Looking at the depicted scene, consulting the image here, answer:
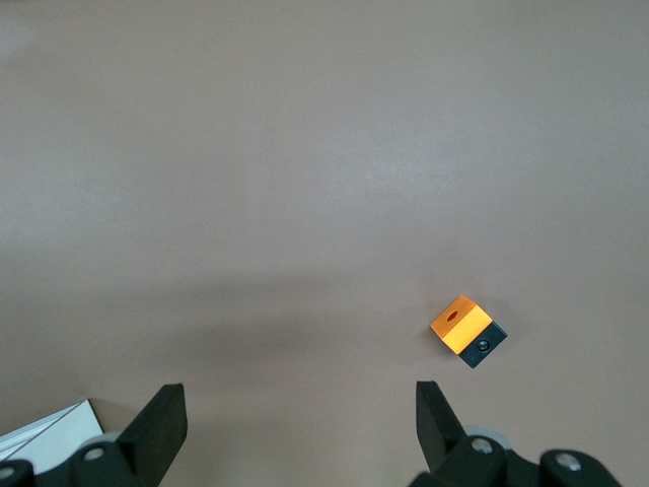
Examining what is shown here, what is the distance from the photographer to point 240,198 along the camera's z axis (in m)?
0.62

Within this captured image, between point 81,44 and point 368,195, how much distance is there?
50.9 cm

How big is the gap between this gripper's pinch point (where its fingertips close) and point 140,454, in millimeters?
66

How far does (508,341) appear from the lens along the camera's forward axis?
632mm

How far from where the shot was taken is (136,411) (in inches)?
26.08

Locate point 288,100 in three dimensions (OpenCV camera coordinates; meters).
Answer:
(-0.060, -0.224, 0.609)

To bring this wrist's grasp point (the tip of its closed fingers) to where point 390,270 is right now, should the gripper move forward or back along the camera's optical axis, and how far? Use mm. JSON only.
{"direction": "forward", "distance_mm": 464}

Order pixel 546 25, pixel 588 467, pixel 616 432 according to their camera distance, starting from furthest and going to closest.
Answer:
pixel 616 432, pixel 546 25, pixel 588 467

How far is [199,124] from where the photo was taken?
617 mm

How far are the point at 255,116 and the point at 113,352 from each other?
1.499 ft

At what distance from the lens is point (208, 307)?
2.107 feet

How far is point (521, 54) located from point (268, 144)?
0.41m

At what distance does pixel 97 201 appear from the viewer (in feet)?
2.08

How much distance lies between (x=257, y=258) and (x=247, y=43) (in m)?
0.34

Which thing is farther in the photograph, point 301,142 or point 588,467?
point 301,142

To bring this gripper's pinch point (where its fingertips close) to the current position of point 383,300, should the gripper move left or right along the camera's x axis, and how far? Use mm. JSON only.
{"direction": "right", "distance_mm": 103}

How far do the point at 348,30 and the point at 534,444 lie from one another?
733 mm

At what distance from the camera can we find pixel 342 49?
599 mm

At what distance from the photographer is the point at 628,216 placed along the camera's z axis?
0.61 m

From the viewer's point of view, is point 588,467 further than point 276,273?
No

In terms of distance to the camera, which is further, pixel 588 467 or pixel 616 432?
pixel 616 432

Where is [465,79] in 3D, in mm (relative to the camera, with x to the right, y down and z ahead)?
(213, -254, 598)

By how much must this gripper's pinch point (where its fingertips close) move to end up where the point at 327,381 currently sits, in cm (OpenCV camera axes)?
(1.1, 16.7, 48.5)

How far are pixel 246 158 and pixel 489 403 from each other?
1.837 ft

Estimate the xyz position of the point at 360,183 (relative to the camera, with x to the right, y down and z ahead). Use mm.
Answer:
(53, -97, 617)

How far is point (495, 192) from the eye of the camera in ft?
2.01

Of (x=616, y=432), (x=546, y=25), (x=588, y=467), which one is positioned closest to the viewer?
(x=588, y=467)
